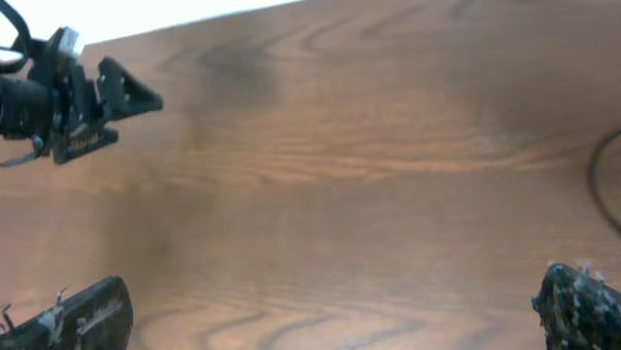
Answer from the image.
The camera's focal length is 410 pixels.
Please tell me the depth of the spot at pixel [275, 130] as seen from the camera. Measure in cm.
63.7 cm

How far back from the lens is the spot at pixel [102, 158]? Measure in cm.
75.0 cm

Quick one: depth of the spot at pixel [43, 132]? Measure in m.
0.405 m

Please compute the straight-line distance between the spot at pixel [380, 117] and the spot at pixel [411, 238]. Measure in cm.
17.9 cm

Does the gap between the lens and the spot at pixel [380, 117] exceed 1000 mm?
no

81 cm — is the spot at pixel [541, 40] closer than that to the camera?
yes

